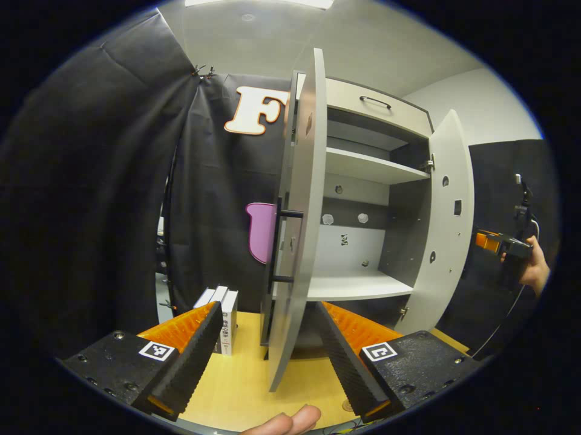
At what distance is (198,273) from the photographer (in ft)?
2.474

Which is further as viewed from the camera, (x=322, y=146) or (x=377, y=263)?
(x=377, y=263)

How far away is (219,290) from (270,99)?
943 mm

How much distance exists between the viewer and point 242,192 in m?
0.782

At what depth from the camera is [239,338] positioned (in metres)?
0.622

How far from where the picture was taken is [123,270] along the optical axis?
0.474m

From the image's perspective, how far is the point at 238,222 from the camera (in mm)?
790

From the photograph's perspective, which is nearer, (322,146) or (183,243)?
(322,146)

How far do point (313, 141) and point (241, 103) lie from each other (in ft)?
2.464

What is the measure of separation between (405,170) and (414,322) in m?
0.574

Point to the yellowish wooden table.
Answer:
(241, 374)

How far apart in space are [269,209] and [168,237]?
1.466 feet

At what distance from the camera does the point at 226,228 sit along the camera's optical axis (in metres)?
0.782

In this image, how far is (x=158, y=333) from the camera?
74 mm

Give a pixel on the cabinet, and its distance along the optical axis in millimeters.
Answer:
(368,175), 700 millimeters

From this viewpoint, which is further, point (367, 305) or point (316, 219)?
point (367, 305)

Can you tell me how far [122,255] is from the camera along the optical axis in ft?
1.551

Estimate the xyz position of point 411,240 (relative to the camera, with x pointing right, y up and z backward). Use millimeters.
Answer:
(455, -95, -619)

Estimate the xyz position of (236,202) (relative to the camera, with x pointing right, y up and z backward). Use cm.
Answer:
(-22.5, 7.4, -78.3)
